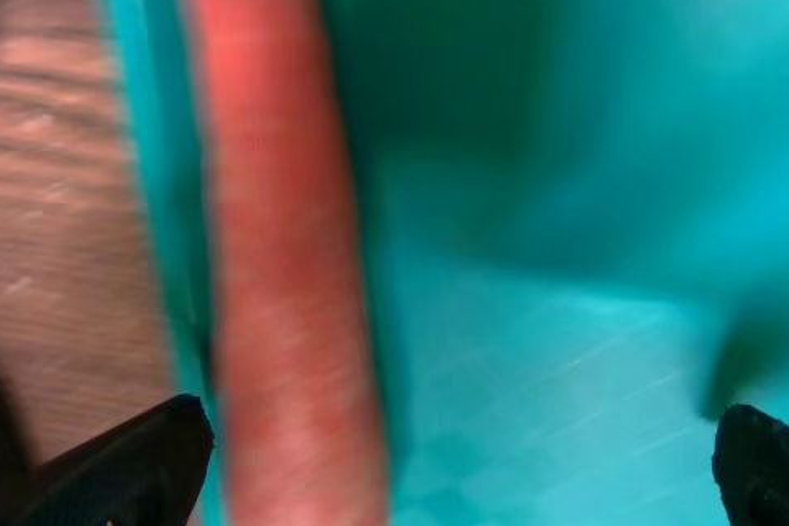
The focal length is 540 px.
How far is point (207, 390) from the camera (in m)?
0.101
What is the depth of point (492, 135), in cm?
8.6
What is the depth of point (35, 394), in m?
0.133
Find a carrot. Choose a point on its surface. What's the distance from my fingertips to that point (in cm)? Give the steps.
Where the fingertips would meet: pixel (458, 425), depth ~ 9.5 cm
Carrot: pixel (296, 380), depth ~ 8.7 cm
Ahead = object depth - fingertip depth = 8.7 - 9.5 = -0.8 cm
Right of the fingertips ~ -2.6 cm
Down from the fingertips ~ -1.0 cm
Straight-line distance = sqrt(ahead**2 + right**2 + down**2) = sqrt((-0.8)**2 + (-2.6)**2 + (-1.0)**2) = 2.9 cm
